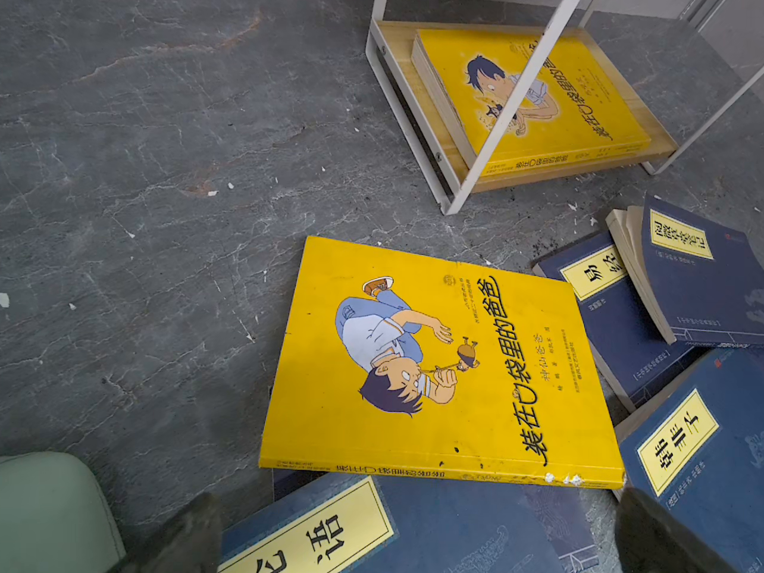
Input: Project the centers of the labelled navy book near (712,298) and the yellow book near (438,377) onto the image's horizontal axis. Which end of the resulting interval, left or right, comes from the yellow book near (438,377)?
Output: Left.
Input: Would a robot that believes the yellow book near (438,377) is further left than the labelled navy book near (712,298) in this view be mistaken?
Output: No.
